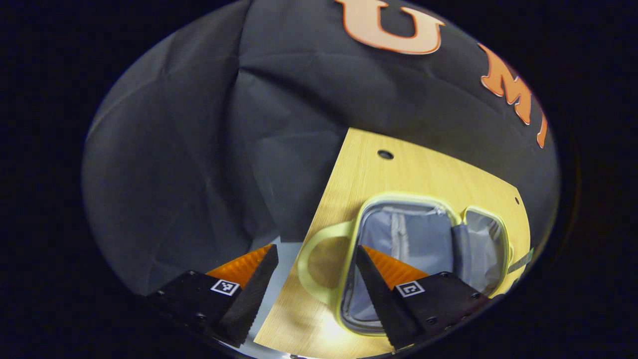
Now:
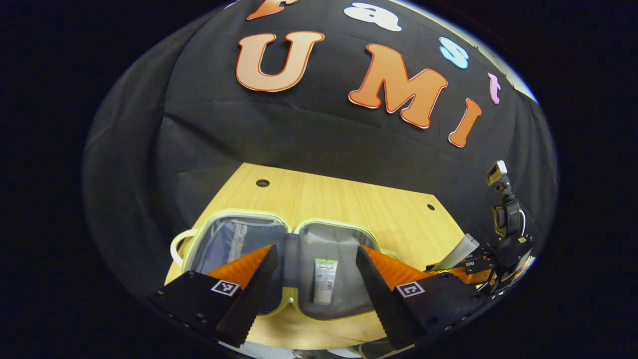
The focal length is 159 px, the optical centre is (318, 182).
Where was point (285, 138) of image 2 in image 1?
[414, 104]
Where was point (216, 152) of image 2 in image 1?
[316, 115]
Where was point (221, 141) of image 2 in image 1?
[326, 100]
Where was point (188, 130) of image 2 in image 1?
[276, 85]
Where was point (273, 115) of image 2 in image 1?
[403, 75]
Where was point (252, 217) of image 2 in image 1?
[411, 203]
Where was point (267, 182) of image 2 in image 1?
[389, 154]
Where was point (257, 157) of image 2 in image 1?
[372, 122]
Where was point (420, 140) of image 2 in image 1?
[523, 134]
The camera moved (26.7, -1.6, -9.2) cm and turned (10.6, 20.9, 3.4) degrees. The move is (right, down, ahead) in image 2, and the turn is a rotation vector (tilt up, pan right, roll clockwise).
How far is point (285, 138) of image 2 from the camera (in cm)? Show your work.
In image 1: (414, 104)
Lens distortion: too large to triangulate
Depth by eye ≈ 62.6 cm
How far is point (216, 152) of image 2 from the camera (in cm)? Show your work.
In image 1: (316, 115)
Lens distortion: too large to triangulate
Depth by eye ≈ 64.7 cm
